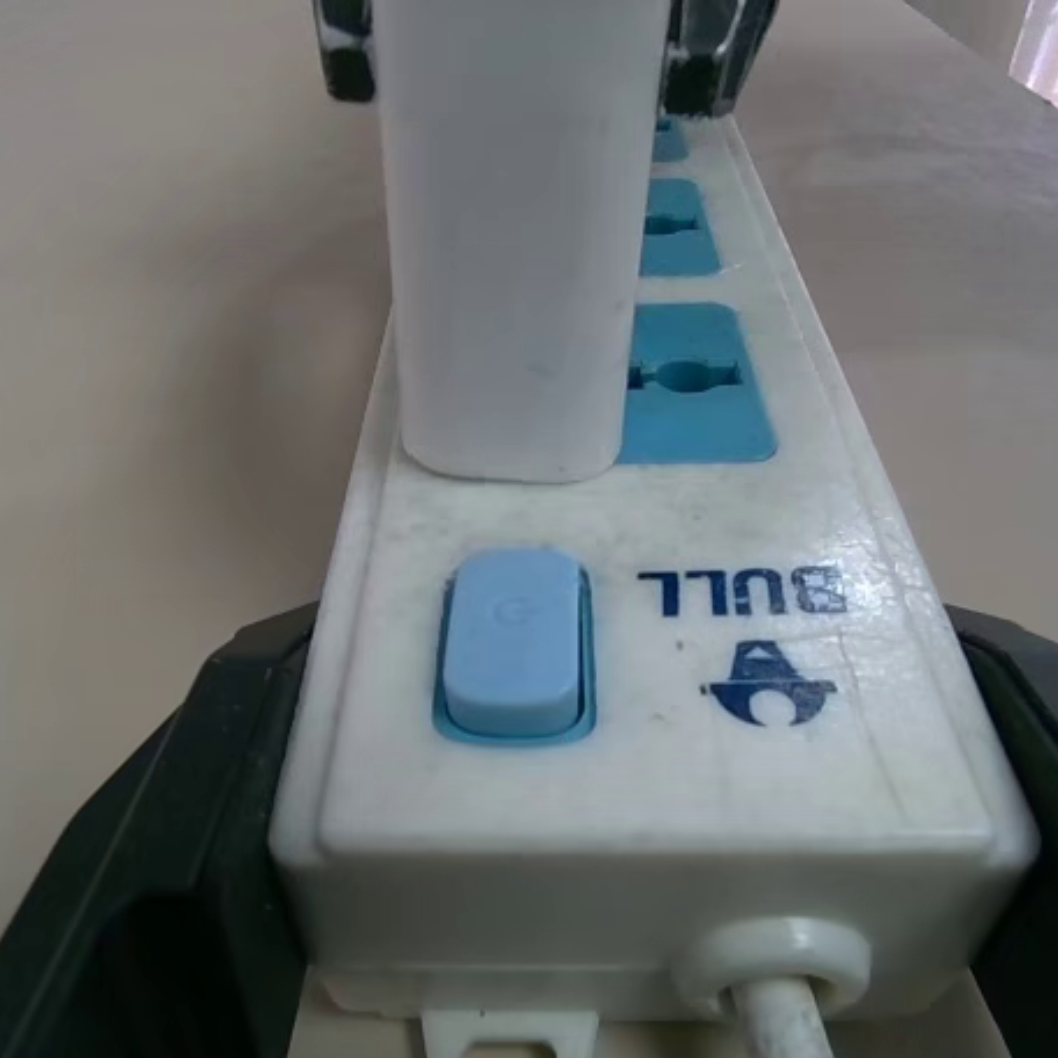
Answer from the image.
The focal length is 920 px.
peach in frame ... No
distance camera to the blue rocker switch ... 7 centimetres
